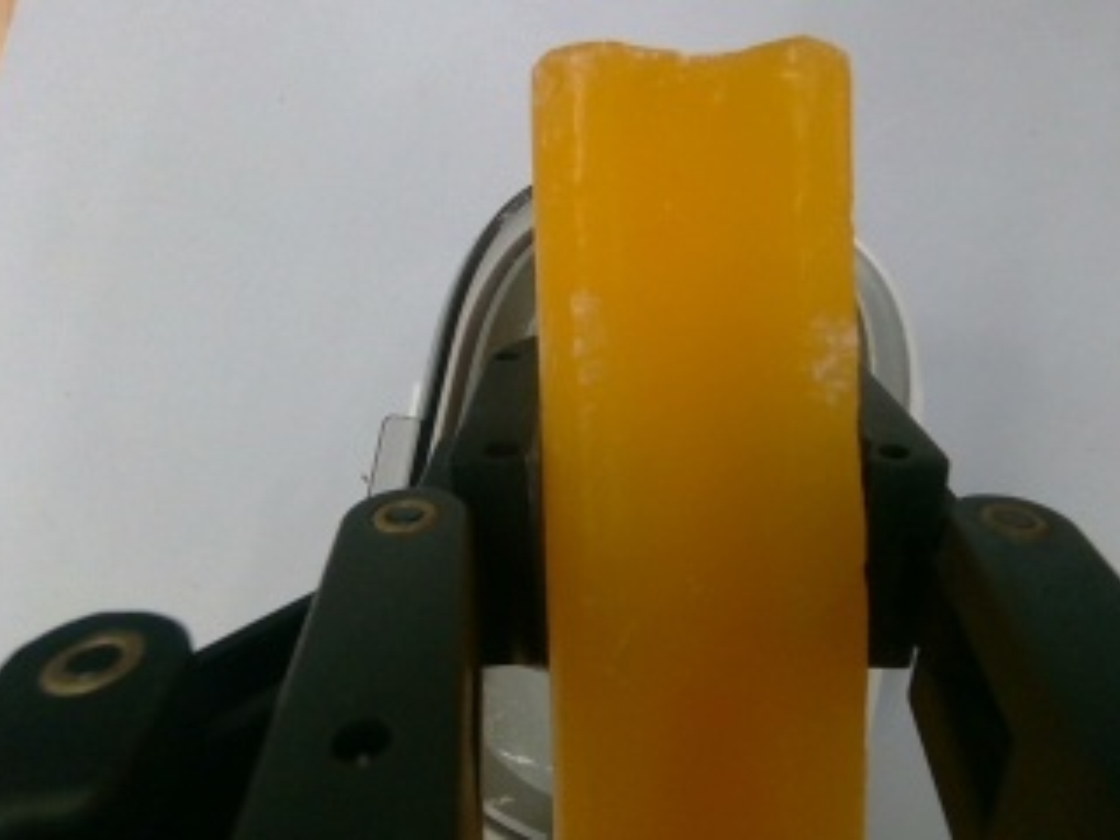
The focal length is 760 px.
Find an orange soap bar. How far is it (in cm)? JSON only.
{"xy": [691, 148], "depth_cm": 7.7}
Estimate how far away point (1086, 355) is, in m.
0.178
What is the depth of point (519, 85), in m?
0.197
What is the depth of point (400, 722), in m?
0.053
